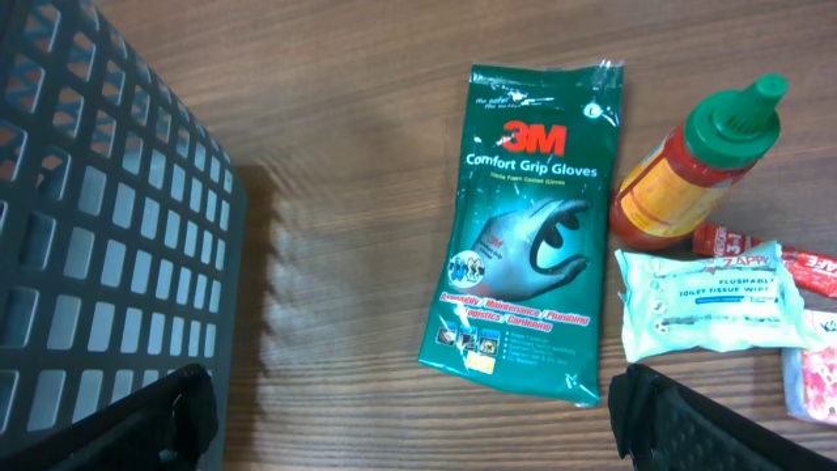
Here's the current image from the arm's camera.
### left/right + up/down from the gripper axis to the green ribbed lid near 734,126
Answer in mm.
You'd move 158mm right and 29mm up.

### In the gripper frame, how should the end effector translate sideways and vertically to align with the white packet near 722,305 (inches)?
Go 8.4in right and 4.0in down.

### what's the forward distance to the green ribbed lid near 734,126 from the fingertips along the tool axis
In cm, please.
About 14.3cm.

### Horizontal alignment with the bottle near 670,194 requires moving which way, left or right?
Right, I think.

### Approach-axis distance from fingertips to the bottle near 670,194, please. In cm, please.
That'd be 17.7cm.

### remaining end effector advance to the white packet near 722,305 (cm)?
The white packet near 722,305: 17.4cm.

